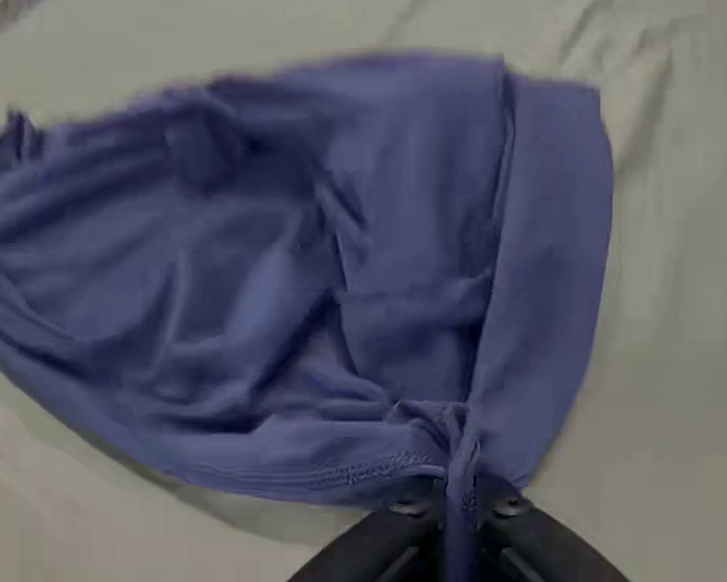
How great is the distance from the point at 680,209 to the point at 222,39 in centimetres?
42.0

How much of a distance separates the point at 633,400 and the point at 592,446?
0.027 meters

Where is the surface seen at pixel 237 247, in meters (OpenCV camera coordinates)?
(-0.075, -0.025, 0.250)

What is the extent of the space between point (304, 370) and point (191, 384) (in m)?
0.060

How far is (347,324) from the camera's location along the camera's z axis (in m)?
0.216

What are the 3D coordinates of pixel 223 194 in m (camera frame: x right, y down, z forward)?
(-0.086, -0.057, 0.251)

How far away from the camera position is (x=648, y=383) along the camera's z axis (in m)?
0.154

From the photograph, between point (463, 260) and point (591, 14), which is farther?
point (591, 14)

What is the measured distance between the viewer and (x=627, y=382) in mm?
157

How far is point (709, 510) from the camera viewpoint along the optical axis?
0.118 m

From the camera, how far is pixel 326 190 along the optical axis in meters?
0.235

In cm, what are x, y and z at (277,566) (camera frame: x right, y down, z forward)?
(-3.8, 10.6, 14.7)

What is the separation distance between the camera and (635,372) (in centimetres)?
15.8

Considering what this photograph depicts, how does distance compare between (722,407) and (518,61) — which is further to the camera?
(518,61)

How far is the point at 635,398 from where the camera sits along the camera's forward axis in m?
0.152

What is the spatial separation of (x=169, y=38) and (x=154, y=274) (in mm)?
325

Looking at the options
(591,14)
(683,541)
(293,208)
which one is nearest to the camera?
(683,541)

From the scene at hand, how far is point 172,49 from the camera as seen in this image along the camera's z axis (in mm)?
384

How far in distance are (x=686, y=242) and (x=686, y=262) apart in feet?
0.048

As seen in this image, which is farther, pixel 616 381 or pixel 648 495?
pixel 616 381

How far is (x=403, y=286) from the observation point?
21.1 cm

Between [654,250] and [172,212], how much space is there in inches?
11.25

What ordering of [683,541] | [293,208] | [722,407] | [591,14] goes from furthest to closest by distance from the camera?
[591,14] > [293,208] > [722,407] > [683,541]
